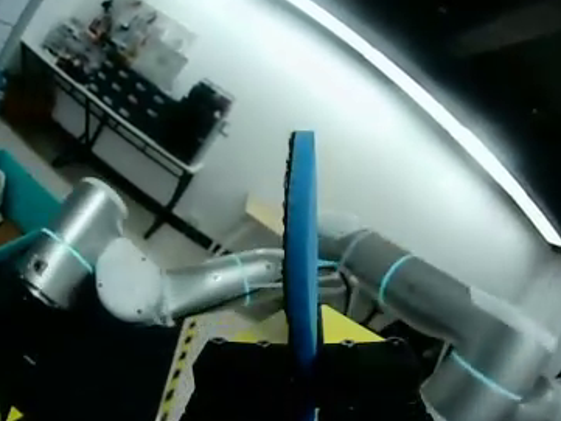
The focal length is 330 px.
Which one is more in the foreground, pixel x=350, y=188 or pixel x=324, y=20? pixel x=324, y=20
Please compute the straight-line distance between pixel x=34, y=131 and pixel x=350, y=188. 11.4 feet
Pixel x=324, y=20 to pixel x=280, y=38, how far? 1.6 feet
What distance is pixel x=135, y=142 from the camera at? 9.9 feet
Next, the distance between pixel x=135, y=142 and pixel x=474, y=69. 11.8 feet
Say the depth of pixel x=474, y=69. 9.1 feet
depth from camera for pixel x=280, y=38 9.5 feet
